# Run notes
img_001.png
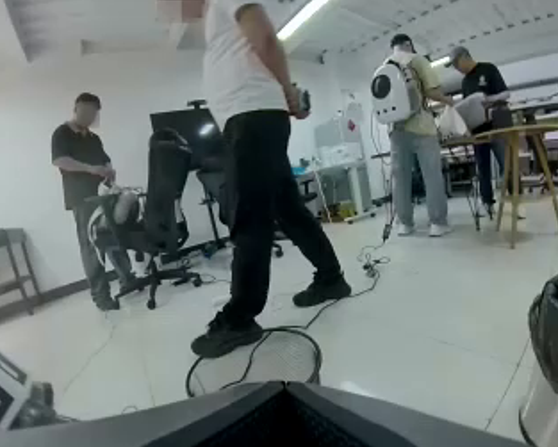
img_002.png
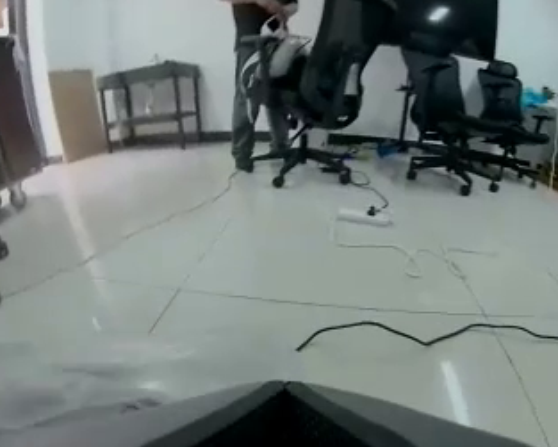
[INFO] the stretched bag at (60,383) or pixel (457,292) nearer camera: The stretched bag at (60,383)
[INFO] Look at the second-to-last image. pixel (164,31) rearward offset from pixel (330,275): 1.83 m
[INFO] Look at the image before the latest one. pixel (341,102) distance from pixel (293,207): 4.11 m
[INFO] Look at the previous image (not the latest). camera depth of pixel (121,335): 1.25 m
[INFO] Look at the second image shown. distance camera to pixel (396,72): 2.45 m
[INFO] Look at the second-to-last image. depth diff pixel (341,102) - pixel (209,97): 3.52 m
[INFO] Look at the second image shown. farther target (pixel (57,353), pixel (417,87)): Pixel (417,87)
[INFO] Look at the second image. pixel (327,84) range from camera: 1.25 m
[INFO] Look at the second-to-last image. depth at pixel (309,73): 4.30 m
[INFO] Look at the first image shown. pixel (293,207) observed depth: 1.09 m
